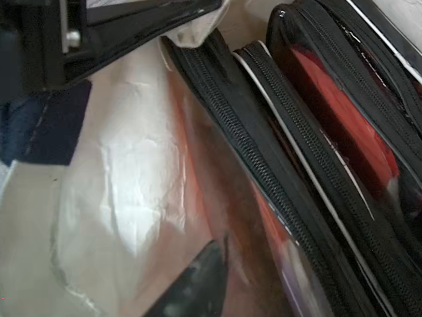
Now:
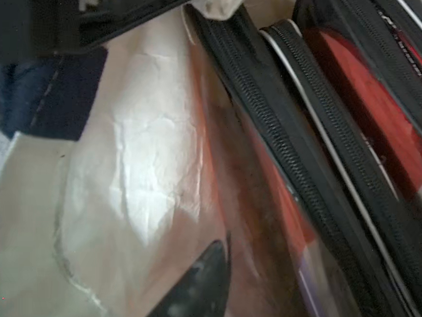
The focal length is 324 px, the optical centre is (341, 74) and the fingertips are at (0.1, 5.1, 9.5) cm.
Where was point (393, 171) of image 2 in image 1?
[359, 171]
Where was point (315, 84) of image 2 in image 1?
[283, 98]
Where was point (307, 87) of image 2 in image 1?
[276, 101]
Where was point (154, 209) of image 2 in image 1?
[141, 223]
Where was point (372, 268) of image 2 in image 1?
[342, 271]
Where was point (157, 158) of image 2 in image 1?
[142, 176]
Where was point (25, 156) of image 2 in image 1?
[21, 181]
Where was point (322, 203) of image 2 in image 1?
[292, 209]
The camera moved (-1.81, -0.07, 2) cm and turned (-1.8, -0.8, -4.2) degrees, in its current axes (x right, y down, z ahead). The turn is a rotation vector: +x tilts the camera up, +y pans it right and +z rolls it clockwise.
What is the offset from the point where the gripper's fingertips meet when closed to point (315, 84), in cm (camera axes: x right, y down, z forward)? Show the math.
Match in image 1: (283, 98)
Lens distortion: small
With the camera's turn undone = (283, 98) rotated by (1.8, 0.8, 4.2) degrees = (287, 84)
Disparity in x = 287 − 315 = -28 px
Pixels from centre = 287 − 341 = -54 px
Depth = (focal length × move right − pixels from centre × move ahead) / disparity = (324 × (-1.81) − (-54) × 2) / (-28) = (-586.44 − (-108)) / (-28) = -478.44 / (-28) = 17.1 cm
Right of the camera = (x − centre x) × depth / focal length = (315 − 341) × 17.1 / 324 = -1.4 cm
Down from the camera = (y − centre y) × depth / focal length = (84 − 74) × 17.1 / 324 = 0.5 cm
Offset = (right, down, depth) − fingertips = (-1.4, 0.5, 17.1) − (0.1, 5.1, 9.5) = (-1.5, -4.6, 7.6) cm
Between the fingers? no
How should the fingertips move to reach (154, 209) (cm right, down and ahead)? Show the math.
Match in image 1: (141, 223)
Lens distortion: small, but non-square pixels can throw off triangulation
Depth ≈ 15.1 cm
Right of the camera ≈ -8.7 cm
Down from the camera ≈ 5.9 cm
Offset = (right, down, depth) − fingertips = (-8.7, 5.9, 15.1) − (0.1, 5.1, 9.5) = (-8.8, 0.8, 5.6) cm
Between the fingers? no
